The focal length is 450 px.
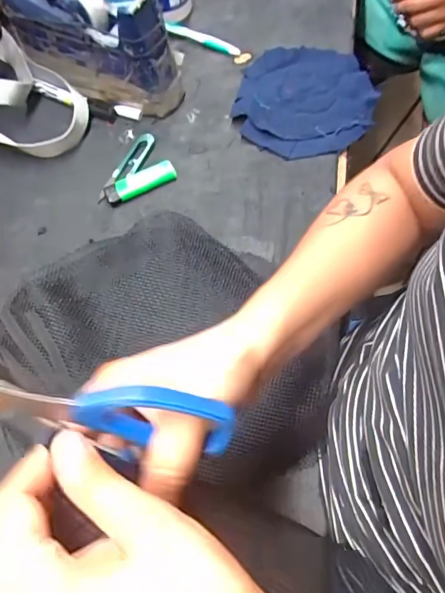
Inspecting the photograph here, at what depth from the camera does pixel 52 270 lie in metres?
0.444

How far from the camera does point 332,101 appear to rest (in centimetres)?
55.1

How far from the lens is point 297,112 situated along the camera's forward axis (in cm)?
55.0

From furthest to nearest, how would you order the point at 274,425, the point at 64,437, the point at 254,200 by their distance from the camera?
1. the point at 254,200
2. the point at 274,425
3. the point at 64,437

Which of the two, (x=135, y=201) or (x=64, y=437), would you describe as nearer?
(x=64, y=437)

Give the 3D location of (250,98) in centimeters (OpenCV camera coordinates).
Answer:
(3.5, -23.9, 56.0)

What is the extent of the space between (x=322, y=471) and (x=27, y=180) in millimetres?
448

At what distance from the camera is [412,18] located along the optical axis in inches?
27.02

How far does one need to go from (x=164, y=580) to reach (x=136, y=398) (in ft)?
0.244

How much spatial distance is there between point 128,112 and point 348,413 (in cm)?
43.7

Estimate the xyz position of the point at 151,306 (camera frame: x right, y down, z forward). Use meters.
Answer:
(-0.065, 0.010, 0.427)

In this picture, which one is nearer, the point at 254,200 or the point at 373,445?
the point at 373,445

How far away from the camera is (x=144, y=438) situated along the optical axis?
0.221 m

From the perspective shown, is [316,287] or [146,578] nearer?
[146,578]

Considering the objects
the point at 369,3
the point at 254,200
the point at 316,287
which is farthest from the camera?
the point at 369,3

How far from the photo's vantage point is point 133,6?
19.22 inches

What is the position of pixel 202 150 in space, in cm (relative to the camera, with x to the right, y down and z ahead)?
(-2.2, -17.1, 54.4)

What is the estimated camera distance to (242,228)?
0.490 meters

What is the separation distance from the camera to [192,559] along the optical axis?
164 millimetres

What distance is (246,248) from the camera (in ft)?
1.568

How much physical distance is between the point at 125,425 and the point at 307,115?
45.5 cm

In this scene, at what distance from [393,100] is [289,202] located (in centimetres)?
109.3

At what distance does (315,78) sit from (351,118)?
0.080 meters
